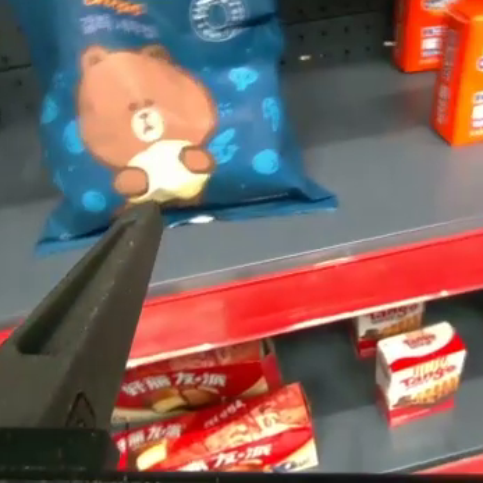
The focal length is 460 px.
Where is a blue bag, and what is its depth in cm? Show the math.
Position in the image: (164, 100)
Endpoints: (40, 115), (278, 81)
Span in the image = √((278 − 40)² + (115 − 81)²) = 240 px
Real span ≈ 14.1 cm
Depth = focal length × real span / span in the image = 460 × 14.1 / 240 = 27.0 cm
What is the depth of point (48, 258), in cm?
29.1
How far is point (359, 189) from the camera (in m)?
0.316
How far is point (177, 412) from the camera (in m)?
0.597
